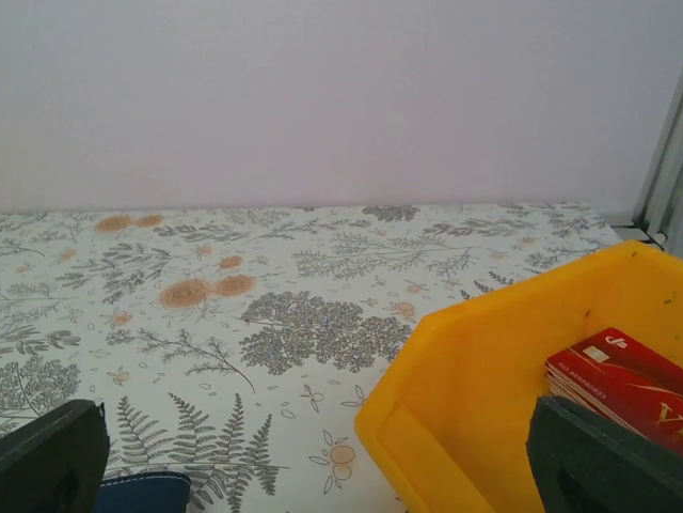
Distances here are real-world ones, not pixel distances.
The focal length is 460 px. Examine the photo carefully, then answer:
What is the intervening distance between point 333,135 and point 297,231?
0.104 m

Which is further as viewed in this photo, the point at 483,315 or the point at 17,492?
the point at 483,315

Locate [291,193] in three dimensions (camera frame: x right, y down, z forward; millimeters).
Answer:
(-55, -68, 499)

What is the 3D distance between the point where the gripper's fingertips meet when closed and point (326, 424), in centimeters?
17.2

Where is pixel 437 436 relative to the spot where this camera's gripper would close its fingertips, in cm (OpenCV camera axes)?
(5.3, 5.7, 14.0)

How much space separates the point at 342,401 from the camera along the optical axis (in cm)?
27.1

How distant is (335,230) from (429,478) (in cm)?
29.0

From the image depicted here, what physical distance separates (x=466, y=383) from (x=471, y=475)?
0.043 meters

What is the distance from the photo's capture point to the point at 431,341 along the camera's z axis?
207 mm

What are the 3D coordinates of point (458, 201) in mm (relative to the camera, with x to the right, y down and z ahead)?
(123, -58, 496)

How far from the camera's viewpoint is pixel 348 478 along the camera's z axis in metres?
0.228

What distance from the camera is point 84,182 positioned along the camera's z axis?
0.501 meters

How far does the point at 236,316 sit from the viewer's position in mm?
341

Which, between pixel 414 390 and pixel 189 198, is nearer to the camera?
pixel 414 390

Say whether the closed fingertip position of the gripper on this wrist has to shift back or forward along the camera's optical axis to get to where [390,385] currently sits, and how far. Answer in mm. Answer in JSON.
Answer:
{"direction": "forward", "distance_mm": 117}

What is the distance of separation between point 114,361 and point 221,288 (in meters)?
0.102

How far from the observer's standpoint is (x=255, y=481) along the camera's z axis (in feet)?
0.745

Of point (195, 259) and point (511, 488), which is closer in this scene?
point (511, 488)

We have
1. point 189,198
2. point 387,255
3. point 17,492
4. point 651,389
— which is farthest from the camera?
point 189,198

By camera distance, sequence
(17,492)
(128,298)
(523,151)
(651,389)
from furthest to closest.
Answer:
(523,151) > (128,298) > (651,389) > (17,492)

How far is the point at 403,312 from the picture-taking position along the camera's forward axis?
340mm

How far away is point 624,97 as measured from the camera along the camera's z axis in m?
0.432

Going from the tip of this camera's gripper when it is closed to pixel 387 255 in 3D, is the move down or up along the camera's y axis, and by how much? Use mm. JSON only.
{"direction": "up", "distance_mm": 35}

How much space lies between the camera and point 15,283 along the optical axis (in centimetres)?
38.9

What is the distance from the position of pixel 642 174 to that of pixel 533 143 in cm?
11.6

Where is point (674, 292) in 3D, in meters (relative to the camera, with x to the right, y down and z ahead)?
(0.168, 0.018, 0.241)

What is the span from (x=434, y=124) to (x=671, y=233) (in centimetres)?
24.7
